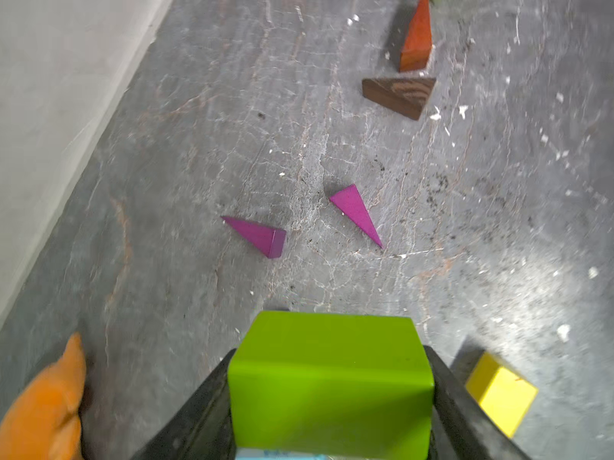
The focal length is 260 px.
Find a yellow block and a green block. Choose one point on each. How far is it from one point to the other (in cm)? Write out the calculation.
Yellow block: pixel (503, 393), depth ≈ 19.3 cm
Green block: pixel (332, 377), depth ≈ 7.3 cm
Gap in the image plane ≈ 15.3 cm
Depth gap = 19.3 − 7.3 = 12.0 cm
Distance = √(gap in the image plane² + depth gap²) = √(15.3² + 12.0²) = 19.4 cm
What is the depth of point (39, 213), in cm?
30.1
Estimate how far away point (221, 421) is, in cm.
7.9
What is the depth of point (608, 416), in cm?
20.6
